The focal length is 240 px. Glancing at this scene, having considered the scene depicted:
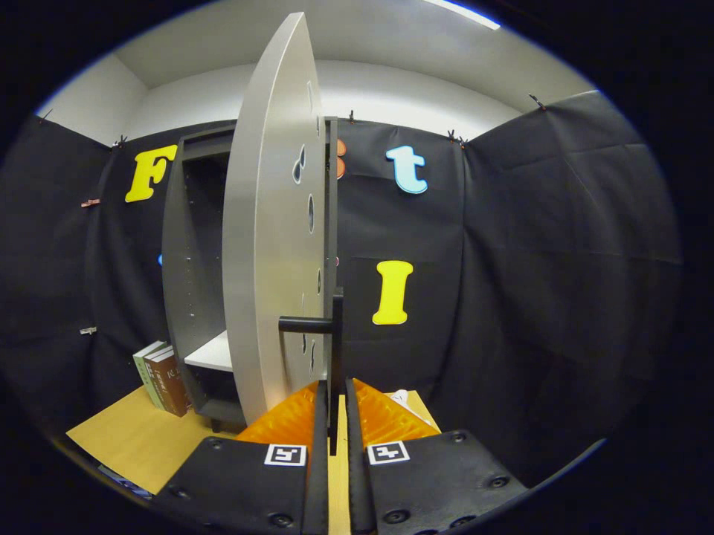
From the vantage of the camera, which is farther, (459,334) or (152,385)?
(459,334)

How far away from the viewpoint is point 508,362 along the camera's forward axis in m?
0.736

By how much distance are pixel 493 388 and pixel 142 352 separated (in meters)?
1.286

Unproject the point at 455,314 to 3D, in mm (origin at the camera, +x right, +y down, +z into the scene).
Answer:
(458, 243, 1042)

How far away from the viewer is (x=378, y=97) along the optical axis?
35.62 inches

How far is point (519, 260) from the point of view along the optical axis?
752mm

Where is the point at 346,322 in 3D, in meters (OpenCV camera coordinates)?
(-0.041, 0.258, 0.967)

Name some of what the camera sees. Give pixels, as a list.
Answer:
- cabinet door (272, 246)
- door handle (336, 350)

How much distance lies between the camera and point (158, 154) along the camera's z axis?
0.681 m

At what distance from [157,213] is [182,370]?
28.39 inches

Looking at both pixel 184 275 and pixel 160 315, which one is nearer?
pixel 184 275

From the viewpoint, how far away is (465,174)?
99.4 cm

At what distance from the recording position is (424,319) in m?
1.024

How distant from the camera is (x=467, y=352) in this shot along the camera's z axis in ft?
3.088

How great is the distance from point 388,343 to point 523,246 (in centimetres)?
72.0

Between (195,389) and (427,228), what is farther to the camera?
(427,228)

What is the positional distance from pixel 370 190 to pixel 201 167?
625 millimetres

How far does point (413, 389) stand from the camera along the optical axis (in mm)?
1054
